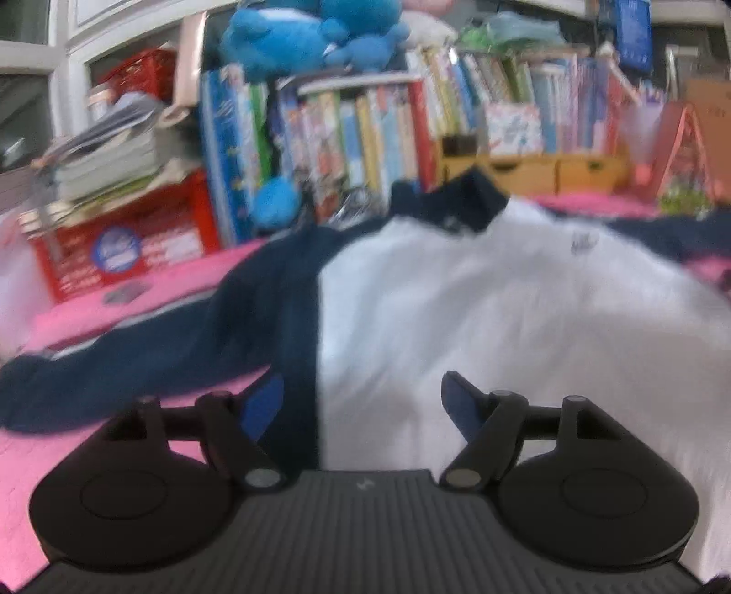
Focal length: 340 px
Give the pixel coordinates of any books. <366, 133>
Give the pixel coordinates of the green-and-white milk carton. I can't find the green-and-white milk carton in this picture.
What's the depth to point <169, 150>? Approx. 38.2 cm
